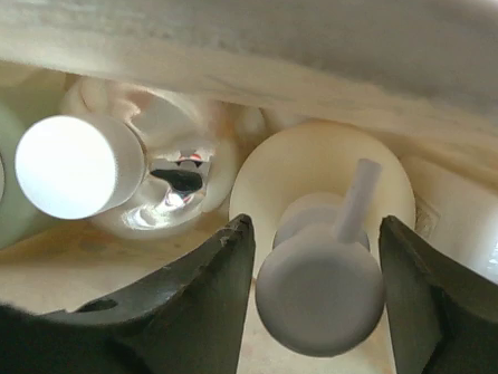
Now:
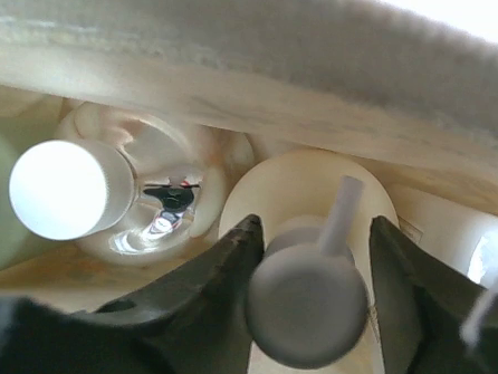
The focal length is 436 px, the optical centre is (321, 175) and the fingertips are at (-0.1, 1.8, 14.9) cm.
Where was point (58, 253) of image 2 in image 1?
[70, 225]
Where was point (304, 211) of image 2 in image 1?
[319, 188]
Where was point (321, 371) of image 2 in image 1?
[333, 357]
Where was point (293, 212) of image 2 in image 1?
[307, 189]
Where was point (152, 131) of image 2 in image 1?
[161, 103]
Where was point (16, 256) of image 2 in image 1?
[26, 230]
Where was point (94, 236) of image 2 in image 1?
[105, 213]
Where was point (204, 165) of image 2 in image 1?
[216, 137]
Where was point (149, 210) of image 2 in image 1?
[160, 185]
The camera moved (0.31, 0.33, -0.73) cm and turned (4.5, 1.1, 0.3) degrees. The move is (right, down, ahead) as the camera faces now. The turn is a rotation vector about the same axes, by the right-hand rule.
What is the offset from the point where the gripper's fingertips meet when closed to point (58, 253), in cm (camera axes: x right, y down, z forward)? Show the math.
In image 1: (70, 225)
Lens distortion: small
With the camera's turn undone = (70, 225) rotated by (-4.5, -1.1, -0.3) degrees = (56, 262)
Parallax in y = 262 − 253 = 9 px, too small to triangulate
Estimated depth ≈ 18.9 cm
Right of the camera ≈ -11.5 cm
Down from the camera ≈ 3.5 cm
From the fingertips = (right, down, depth) − fingertips = (-11.5, 3.5, 18.9) − (-0.1, 1.8, 14.9) = (-11.4, 1.7, 4.0) cm
Between the fingers? no
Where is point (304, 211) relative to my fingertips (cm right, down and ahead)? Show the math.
In image 1: (319, 188)
Lens distortion: small
With the camera's turn undone = (319, 188) rotated by (-4.5, -1.1, -0.3) degrees = (311, 222)
Parallax in y = 222 − 211 = 11 px
Pixels from centre = 222 − 175 = 47 px
Depth = (focal length × move down − pixels from centre × move ahead) ÷ parallax = (436 × 0.33 − 47 × (-0.73)) ÷ 11 = (143.88 − (-34.31)) ÷ 11 = 178.19 ÷ 11 = 16.2 cm
Right of the camera = (x − centre x) × depth ÷ focal length = (304 − 321) × 16.2 ÷ 436 = -0.6 cm
Down from the camera = (y − centre y) × depth ÷ focal length = (211 − 175) × 16.2 ÷ 436 = 1.3 cm
From the fingertips = (right, down, depth) − fingertips = (-0.6, 1.3, 16.2) − (-0.1, 1.8, 14.9) = (-0.5, -0.5, 1.3) cm
Between the fingers? maybe
